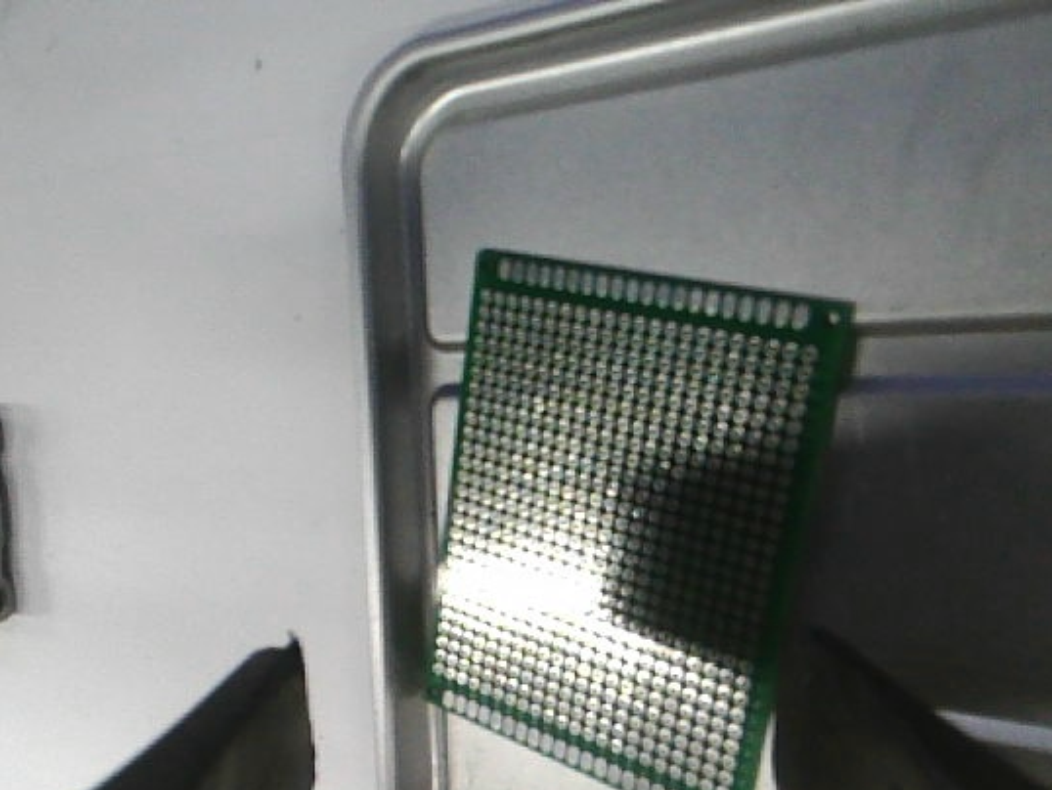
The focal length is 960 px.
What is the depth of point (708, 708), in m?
0.143
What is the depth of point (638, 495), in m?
0.145
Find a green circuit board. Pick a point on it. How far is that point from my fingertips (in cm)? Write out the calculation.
Where the fingertips would meet: pixel (547, 711), depth ≈ 11.7 cm
Green circuit board: pixel (648, 411), depth ≈ 14.3 cm
Ahead = object depth - fingertip depth = 14.3 - 11.7 = 2.6 cm
Right of the fingertips ≈ 1.6 cm
Down from the fingertips ≈ -3.7 cm
Total distance = √(ahead² + right² + down²) = √(2.6² + 1.6² + (-3.7)²) = 4.8 cm
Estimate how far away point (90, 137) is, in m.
0.211
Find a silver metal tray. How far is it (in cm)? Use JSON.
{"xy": [939, 165], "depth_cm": 11.9}
